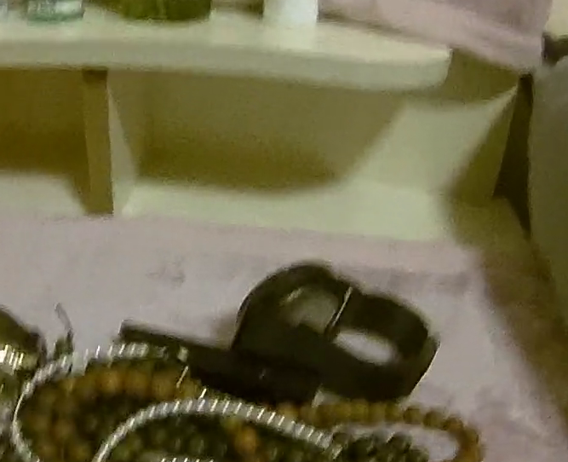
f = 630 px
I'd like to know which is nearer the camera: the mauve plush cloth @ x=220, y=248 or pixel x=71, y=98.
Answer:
mauve plush cloth @ x=220, y=248
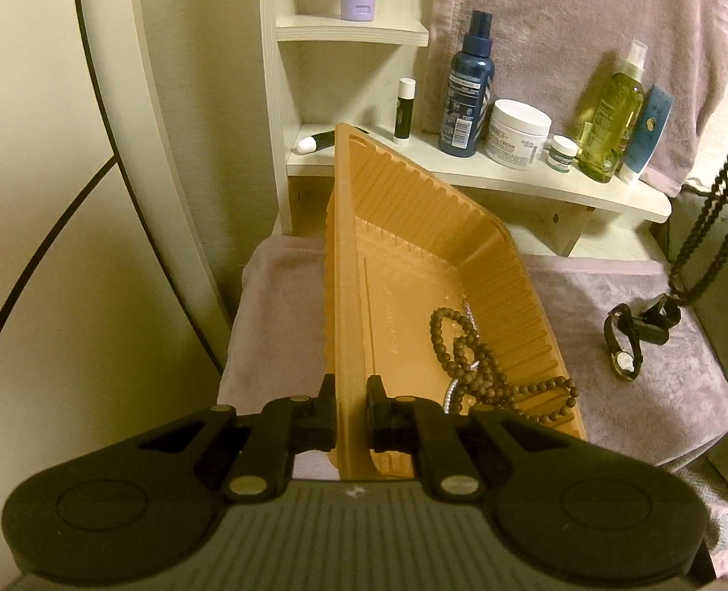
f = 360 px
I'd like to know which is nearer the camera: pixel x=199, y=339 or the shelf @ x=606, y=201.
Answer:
shelf @ x=606, y=201
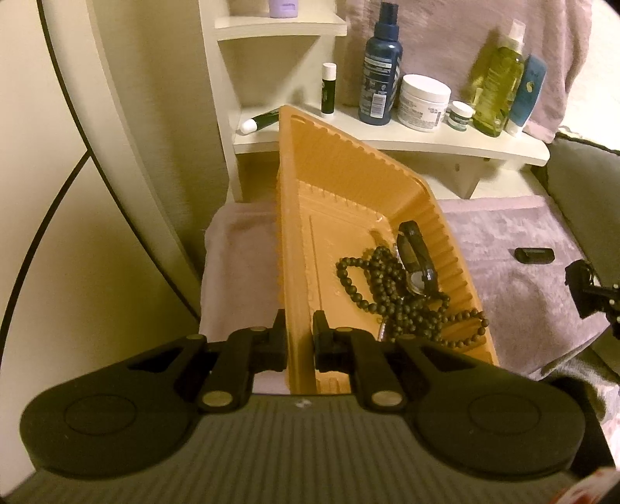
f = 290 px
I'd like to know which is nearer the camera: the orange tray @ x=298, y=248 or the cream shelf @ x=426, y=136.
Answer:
orange tray
